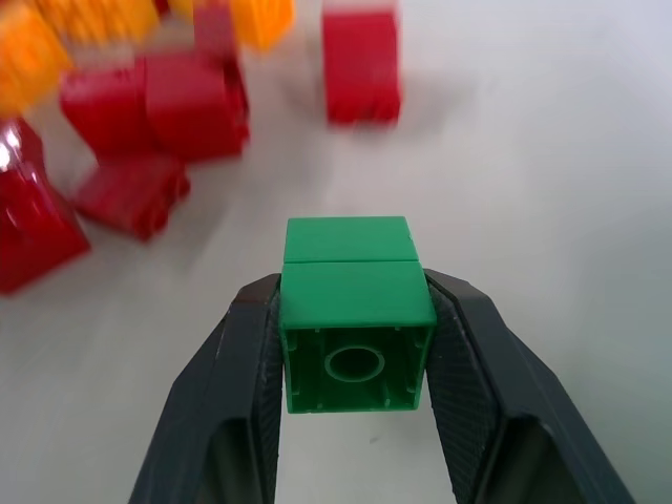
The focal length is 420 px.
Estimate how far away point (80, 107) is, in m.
0.160
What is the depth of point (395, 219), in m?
0.111
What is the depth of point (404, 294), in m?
0.085
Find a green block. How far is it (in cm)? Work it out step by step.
Pixel: (318, 238)
Edge pixels: (285, 240), (410, 238)
Span in the image = √((410 − 285)² + (240 − 238)²) = 125 px
Actual span ≈ 3.1 cm
Distance from the camera = focal length × actual span / span in the image = 420 × 3.1 / 125 = 10.4 cm
